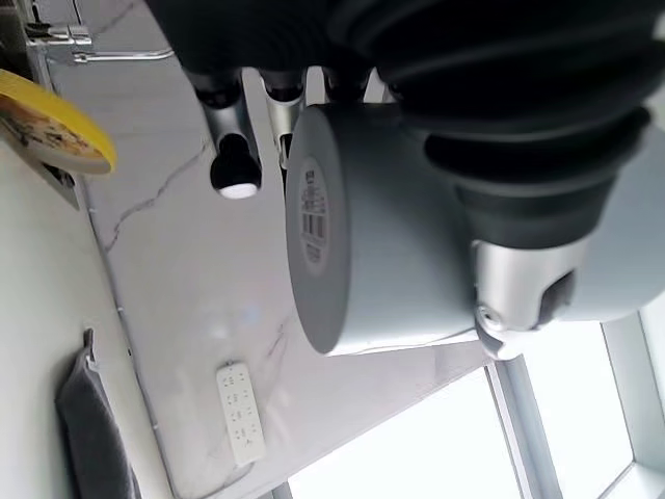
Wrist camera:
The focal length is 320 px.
measured depth of pixel (243, 176) (cm) ... 11.7
measured depth of pixel (179, 431) (cm) ... 65.7
measured depth of pixel (459, 261) (cm) ... 8.8
measured depth of pixel (295, 158) (cm) ... 10.6
measured depth of pixel (378, 296) (cm) ... 8.2
measured depth of pixel (242, 287) (cm) ... 75.3
